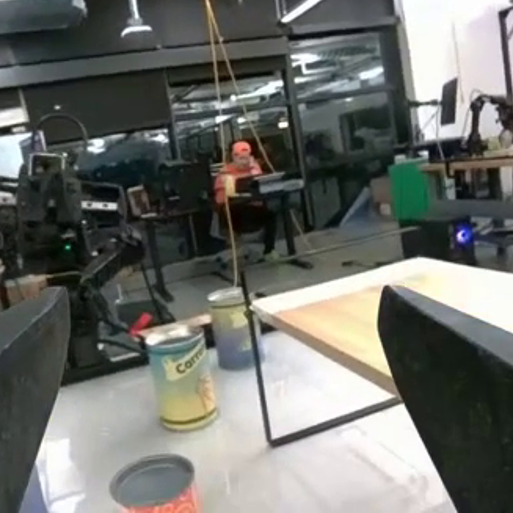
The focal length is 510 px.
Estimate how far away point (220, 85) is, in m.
4.60
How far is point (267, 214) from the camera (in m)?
4.40
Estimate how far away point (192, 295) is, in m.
3.64
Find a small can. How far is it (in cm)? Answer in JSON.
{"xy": [176, 341], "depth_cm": 56.0}
